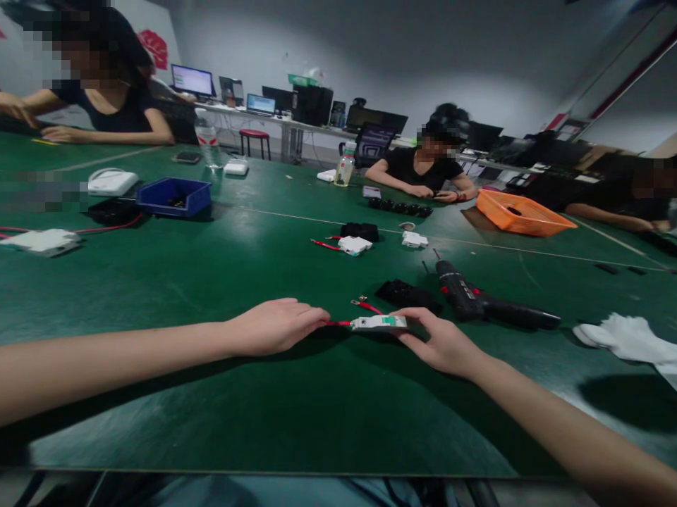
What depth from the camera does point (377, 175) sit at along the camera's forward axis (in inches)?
41.89

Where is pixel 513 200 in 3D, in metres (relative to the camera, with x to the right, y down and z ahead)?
(0.780, -0.312, 0.969)

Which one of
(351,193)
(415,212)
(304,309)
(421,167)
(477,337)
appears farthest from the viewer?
(421,167)

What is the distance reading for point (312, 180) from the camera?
938mm

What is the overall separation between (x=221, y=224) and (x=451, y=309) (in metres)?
0.57

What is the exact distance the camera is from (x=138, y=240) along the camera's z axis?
1.464ft

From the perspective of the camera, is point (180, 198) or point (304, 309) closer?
point (304, 309)

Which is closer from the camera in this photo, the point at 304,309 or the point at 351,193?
the point at 304,309

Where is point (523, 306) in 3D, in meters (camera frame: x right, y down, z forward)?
(0.343, 0.131, 0.399)

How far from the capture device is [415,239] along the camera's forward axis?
611 mm

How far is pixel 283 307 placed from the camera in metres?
0.28

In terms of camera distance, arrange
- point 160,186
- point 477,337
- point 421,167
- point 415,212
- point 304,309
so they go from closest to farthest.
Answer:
point 304,309, point 477,337, point 160,186, point 415,212, point 421,167

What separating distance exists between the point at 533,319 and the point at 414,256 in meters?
0.28

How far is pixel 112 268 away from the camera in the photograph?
37.5cm

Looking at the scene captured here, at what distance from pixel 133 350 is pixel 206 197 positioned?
1.638 feet

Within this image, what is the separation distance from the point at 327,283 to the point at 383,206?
51.6 centimetres

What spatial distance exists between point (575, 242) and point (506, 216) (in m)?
0.37

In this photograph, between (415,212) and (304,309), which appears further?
(415,212)

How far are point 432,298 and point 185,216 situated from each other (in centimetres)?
58.5

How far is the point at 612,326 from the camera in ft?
1.38

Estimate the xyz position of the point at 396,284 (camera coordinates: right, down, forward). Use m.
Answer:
(0.111, 0.079, 0.412)

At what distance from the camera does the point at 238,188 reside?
0.75 meters

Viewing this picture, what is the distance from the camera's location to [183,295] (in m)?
0.35
